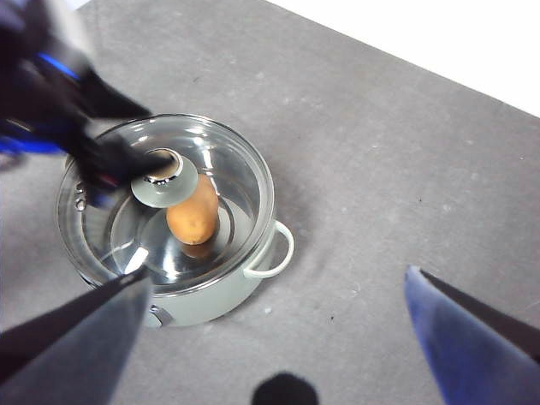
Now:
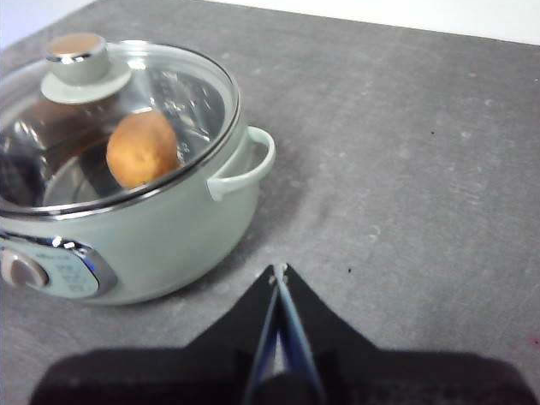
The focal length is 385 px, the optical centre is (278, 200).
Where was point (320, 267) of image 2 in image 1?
[311, 312]
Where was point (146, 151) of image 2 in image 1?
[198, 219]
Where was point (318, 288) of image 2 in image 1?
[308, 329]
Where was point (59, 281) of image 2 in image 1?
hidden
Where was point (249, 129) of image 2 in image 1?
[276, 222]
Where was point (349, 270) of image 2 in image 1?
[332, 318]
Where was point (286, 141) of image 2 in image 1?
[301, 187]
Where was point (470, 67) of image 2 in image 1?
[470, 132]
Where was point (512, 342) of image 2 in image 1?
[429, 391]
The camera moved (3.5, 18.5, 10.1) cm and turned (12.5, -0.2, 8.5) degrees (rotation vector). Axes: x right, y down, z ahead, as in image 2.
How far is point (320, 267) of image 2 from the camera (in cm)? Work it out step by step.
Same point in image 1: (311, 312)
Lens distortion: small
With the camera's turn undone = (311, 312) rotated by (-12.5, 0.2, -8.5) degrees = (340, 404)
Disparity in y = 404 - 267 = 137 px
Pixels from centre = 404 - 200 = 204 px
Depth = (focal length × move down - pixels from centre × move ahead) / disparity = (385 × 18.5 - 204 × 10.1) / 137 = (7122.5 - 2060.4) / 137 = 5062.1 / 137 = 36.9 cm
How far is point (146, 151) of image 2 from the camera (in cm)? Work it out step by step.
Same point in image 1: (198, 219)
Lens distortion: small
With the camera's turn undone = (198, 219) rotated by (-12.5, 0.2, -8.5) degrees = (207, 317)
Disparity in y = 317 - 151 = 166 px
Pixels from centre = 317 - 200 = 117 px
Depth = (focal length × move down - pixels from centre × move ahead) / disparity = (385 × 18.5 - 117 × 10.1) / 166 = (7122.5 - 1181.7) / 166 = 5940.8 / 166 = 35.8 cm
